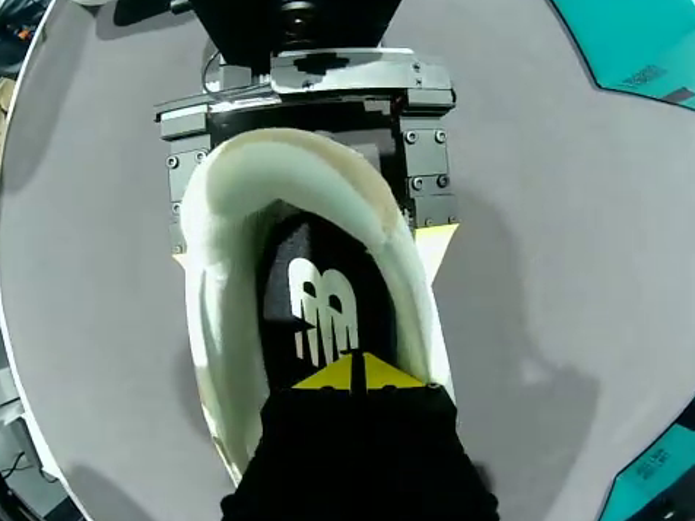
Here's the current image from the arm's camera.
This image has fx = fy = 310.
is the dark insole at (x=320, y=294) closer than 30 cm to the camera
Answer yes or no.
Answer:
yes
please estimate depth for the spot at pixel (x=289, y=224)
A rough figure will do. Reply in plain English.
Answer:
In camera coordinates, the spot at pixel (x=289, y=224) has a depth of 12 cm.
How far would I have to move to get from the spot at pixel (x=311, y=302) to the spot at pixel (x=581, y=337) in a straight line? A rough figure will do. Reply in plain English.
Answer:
The distance of the spot at pixel (x=311, y=302) from the spot at pixel (x=581, y=337) is about 19 cm.
